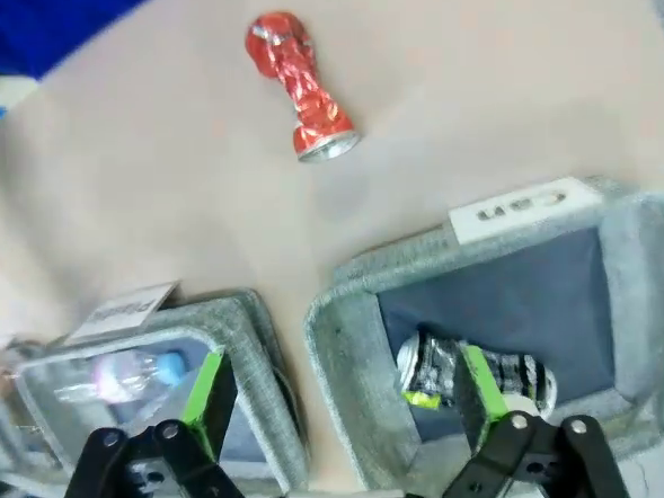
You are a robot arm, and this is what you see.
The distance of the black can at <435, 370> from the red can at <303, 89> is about 23.8 centimetres.
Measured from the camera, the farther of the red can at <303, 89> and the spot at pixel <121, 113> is the spot at pixel <121, 113>.
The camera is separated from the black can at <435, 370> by 29.7 centimetres.
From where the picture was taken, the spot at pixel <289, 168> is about 35.6 centimetres away.
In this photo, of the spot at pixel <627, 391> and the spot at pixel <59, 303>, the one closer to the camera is the spot at pixel <627, 391>.
